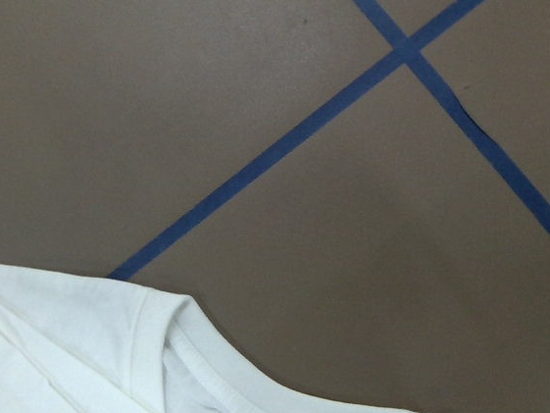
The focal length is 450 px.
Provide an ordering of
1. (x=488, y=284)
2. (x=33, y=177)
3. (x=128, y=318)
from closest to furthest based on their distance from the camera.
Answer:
1. (x=488, y=284)
2. (x=128, y=318)
3. (x=33, y=177)

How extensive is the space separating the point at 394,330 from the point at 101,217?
0.187 m

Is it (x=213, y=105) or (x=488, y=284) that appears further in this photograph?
(x=213, y=105)

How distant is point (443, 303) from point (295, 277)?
0.082 meters

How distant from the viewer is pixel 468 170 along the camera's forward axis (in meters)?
0.253

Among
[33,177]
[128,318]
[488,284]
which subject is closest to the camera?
[488,284]

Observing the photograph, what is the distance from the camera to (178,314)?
26.2 centimetres

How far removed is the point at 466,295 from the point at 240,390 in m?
0.133

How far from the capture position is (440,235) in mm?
253

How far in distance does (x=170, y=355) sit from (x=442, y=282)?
6.27 inches

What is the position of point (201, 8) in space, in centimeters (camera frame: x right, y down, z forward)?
(-4.6, -12.3, 28.1)

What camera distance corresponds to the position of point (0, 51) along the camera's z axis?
0.302 metres

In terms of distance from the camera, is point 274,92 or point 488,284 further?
point 274,92

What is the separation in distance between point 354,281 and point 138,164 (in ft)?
0.485

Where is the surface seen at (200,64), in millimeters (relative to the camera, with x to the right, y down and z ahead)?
(-46, -88, 279)

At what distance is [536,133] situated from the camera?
0.249 meters

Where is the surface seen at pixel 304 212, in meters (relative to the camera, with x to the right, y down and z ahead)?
(0.017, 0.003, 0.263)

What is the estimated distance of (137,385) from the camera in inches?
10.41

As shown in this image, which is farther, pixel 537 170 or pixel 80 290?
pixel 80 290

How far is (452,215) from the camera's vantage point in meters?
0.252

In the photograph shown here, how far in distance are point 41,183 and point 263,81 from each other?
0.157 m

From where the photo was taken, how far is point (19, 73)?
298 millimetres

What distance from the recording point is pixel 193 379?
0.834 feet
